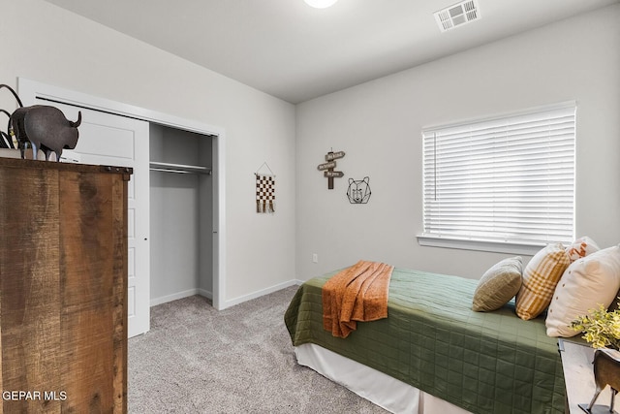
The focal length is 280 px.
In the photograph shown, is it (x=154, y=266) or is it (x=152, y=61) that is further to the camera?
(x=154, y=266)

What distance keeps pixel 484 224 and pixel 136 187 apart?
3.41m

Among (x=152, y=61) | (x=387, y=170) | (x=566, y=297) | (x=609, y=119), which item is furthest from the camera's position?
(x=387, y=170)

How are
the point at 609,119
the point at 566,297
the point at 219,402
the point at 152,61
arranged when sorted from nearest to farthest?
the point at 566,297
the point at 219,402
the point at 609,119
the point at 152,61

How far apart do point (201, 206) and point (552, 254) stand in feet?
12.5

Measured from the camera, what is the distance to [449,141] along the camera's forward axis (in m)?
2.99

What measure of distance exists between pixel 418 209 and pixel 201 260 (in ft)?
9.79

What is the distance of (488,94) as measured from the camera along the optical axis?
8.95ft

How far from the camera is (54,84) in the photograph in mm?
2232

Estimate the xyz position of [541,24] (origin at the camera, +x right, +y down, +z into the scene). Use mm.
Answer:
(1976, -1557, 2434)

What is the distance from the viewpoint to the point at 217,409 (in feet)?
5.89

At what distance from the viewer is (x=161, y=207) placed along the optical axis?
366 cm

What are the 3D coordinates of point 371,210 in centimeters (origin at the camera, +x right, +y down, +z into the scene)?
(77, 5, 358)

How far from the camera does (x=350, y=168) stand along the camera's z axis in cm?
377

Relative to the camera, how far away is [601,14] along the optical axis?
2.22 m

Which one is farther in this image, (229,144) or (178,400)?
(229,144)

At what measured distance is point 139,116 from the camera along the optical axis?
274cm

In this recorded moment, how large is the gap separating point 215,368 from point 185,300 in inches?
71.0

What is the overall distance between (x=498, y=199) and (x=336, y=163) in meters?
1.93

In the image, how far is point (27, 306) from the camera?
2.78 ft

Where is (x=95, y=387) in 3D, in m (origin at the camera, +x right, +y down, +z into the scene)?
(-0.73, 0.61, 0.97)

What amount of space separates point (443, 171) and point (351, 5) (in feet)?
5.96

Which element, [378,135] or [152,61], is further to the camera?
[378,135]
